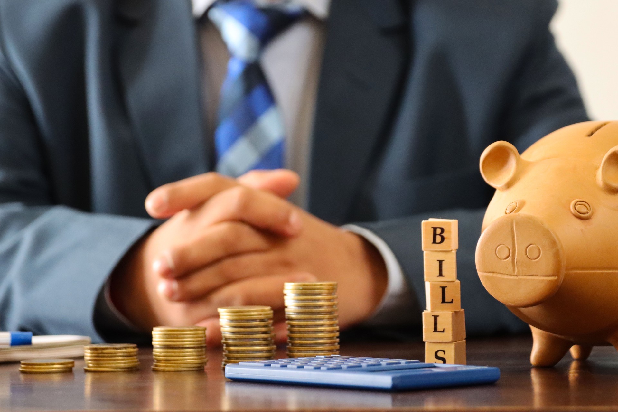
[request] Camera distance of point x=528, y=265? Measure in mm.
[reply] about 442 mm
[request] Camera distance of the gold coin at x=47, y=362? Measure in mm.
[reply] about 523 mm
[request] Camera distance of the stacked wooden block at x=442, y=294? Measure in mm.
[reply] about 481 mm
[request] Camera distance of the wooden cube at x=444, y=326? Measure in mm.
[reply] about 476 mm
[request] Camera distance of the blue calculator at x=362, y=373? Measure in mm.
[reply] about 410 mm
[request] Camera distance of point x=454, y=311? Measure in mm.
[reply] about 479 mm
